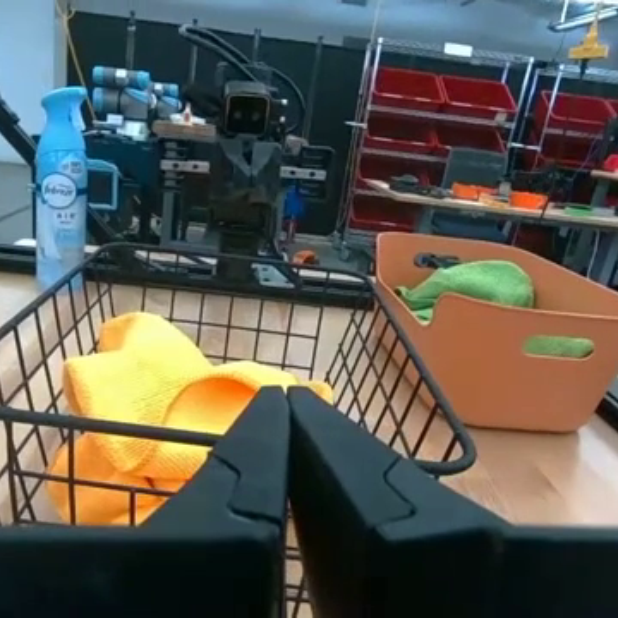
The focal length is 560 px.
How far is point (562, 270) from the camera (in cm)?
56.6
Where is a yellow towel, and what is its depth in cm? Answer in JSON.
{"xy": [148, 383], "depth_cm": 30.2}
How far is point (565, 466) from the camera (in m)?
0.44
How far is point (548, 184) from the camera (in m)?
3.20
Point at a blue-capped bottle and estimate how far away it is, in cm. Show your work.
Position in the image: (59, 155)
Edge pixels: (36, 187), (86, 187)
Size in pixels = 86 - 36 = 50 px
True size ≈ 5.6 cm
Depth = focal length * true size / size in pixels = 560 * 5.6 / 50 = 62.7 cm
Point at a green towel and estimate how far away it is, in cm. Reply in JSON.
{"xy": [491, 280], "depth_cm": 59.3}
